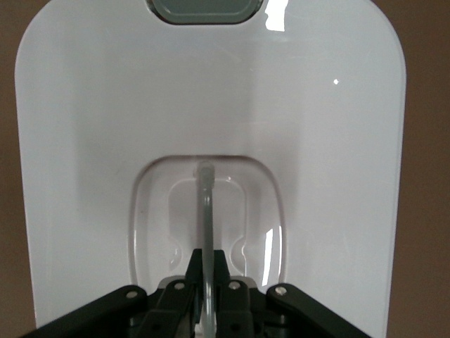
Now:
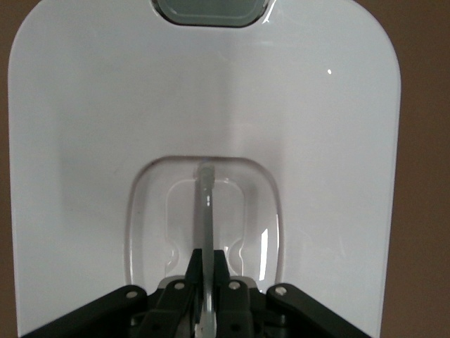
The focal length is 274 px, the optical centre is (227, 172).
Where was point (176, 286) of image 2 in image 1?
on the gripper
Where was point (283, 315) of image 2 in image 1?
on the gripper
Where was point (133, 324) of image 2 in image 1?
on the gripper
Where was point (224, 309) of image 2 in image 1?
on the gripper
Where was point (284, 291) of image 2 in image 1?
on the gripper
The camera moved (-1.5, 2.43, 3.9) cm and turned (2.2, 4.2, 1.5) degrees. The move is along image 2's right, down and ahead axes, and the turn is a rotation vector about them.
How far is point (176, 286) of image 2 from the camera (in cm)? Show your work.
Match in image 1: it moves with the camera, so can't triangulate
Depth ≈ 11.8 cm
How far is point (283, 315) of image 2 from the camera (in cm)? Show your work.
Match in image 1: it moves with the camera, so can't triangulate
Depth ≈ 10.3 cm
